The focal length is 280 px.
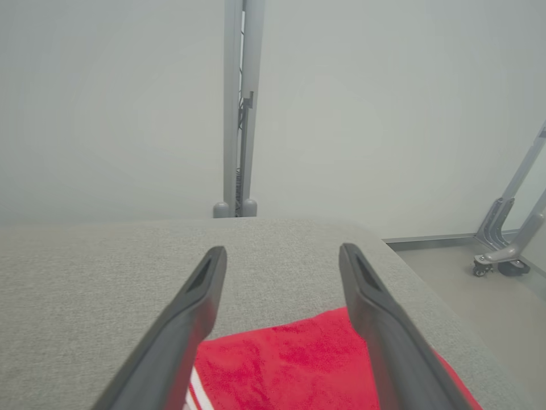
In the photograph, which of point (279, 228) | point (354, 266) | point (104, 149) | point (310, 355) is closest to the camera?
point (354, 266)

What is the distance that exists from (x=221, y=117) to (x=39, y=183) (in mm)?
393

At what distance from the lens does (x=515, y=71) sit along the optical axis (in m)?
0.725

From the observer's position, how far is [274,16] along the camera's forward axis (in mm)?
531

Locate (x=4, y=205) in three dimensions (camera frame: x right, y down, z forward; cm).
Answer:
(-54.9, 0.2, 56.6)

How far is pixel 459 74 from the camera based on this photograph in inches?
27.13

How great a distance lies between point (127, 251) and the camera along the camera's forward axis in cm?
31.6

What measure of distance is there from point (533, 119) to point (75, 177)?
1.254m

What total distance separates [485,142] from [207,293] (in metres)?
1.018

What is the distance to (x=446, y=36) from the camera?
631mm

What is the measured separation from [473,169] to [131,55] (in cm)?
98.1

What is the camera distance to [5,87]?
1.531ft

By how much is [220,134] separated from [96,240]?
0.373 m

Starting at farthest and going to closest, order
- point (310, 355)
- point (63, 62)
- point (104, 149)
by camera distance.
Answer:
point (104, 149), point (63, 62), point (310, 355)

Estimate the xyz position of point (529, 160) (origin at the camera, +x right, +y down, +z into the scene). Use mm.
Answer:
(845, -147, 888)

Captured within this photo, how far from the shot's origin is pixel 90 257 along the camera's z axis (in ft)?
0.990

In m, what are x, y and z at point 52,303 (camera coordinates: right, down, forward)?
(-0.194, 0.087, 0.245)

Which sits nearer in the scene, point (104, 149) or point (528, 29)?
point (104, 149)

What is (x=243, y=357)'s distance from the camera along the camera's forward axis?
201 mm

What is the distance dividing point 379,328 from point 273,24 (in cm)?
60.2

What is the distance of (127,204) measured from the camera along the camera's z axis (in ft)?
2.127

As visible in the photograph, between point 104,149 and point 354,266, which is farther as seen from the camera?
point 104,149

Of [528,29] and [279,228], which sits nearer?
[279,228]
